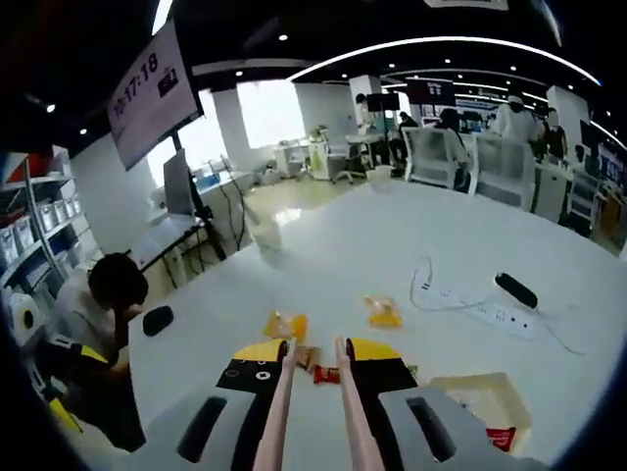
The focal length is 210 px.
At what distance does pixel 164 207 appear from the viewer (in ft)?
5.91

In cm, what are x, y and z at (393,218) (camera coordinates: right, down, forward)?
(23.9, -7.7, 61.7)

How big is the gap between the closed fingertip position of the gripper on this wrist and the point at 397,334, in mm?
222

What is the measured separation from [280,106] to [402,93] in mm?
3598

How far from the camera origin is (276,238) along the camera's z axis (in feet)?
1.70

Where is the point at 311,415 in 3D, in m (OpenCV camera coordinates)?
(-0.008, 0.229, 0.205)

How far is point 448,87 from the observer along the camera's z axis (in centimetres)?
157.9

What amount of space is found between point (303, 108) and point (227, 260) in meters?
5.64

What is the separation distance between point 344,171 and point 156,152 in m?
3.76

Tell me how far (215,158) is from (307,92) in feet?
10.44

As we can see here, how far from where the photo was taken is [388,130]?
131.52 inches

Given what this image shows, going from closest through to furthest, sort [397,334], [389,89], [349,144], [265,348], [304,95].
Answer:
[265,348] → [397,334] → [349,144] → [304,95] → [389,89]

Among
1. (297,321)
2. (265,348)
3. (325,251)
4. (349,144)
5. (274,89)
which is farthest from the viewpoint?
(274,89)

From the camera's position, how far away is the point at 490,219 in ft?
1.66

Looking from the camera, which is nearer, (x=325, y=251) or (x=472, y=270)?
(x=472, y=270)

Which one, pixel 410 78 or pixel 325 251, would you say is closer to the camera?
pixel 325 251

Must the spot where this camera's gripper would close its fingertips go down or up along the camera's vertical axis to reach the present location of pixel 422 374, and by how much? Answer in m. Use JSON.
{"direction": "down", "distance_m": 0.130}

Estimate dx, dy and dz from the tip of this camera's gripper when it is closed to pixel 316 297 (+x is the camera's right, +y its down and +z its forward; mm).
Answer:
(-12, 53, 271)

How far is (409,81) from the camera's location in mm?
1729

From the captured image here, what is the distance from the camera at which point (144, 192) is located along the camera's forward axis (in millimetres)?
2898

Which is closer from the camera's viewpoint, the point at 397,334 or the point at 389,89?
the point at 397,334

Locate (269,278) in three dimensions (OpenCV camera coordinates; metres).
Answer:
(-0.111, 0.083, 0.475)

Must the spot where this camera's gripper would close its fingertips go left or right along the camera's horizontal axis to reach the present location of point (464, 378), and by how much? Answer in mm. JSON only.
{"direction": "right", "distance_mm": 177}

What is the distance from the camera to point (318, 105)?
5.04m

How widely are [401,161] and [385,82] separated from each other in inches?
145.17

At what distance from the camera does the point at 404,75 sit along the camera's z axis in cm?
427.6

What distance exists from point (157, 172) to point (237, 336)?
424.9cm
